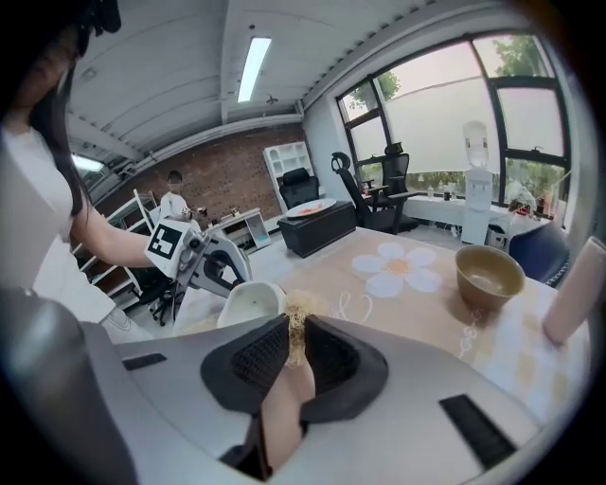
Depth-wise, which is further back, the spot at 294,223 or the spot at 370,169? Answer in a sentence.
I think the spot at 370,169.
How far into the scene is the spot at 257,148, counting from the camera? Tell me briefly.
About 2.74 m from the camera.
Find which of the spot at 269,156 and the spot at 407,132 lies farther from the camera. Answer in a sentence.
The spot at 269,156 is further away.
Give me the depth of the spot at 208,182. Tell me briefly.
Roughly 2.55 m.
